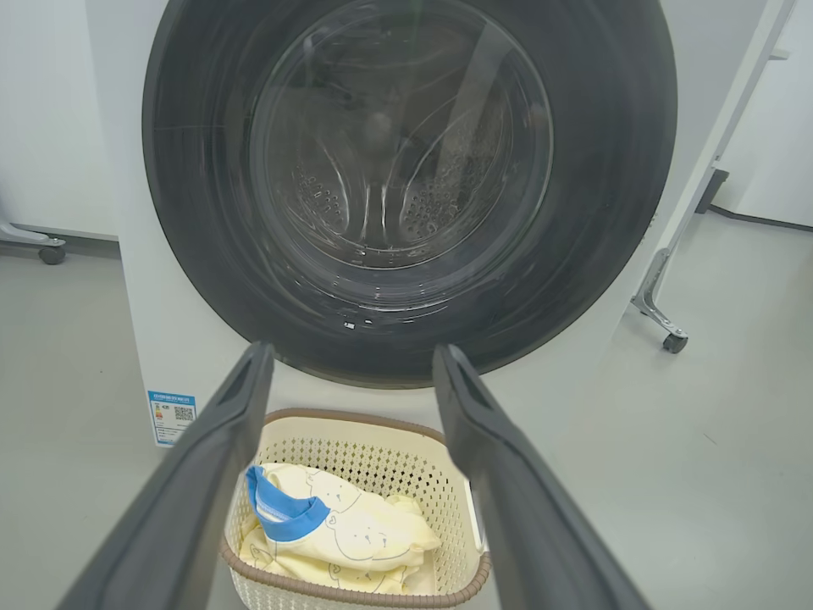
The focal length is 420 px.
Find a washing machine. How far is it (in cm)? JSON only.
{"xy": [391, 159], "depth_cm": 44.9}
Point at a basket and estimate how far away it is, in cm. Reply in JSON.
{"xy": [384, 454], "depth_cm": 56.4}
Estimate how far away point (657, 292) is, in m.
1.203
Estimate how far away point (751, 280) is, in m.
1.620
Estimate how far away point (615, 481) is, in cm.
68.2
